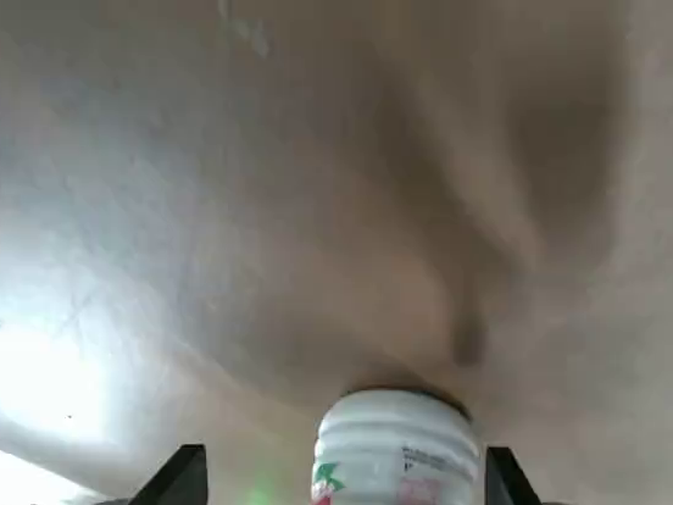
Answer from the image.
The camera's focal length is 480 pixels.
Query: Relative to my gripper, is the bottle on the left or the right?
1. right 2. left
Result: 1
